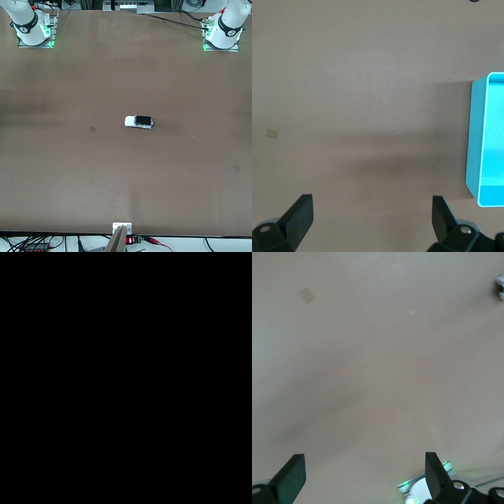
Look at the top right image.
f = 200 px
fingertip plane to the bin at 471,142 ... 37 cm
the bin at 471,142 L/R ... right
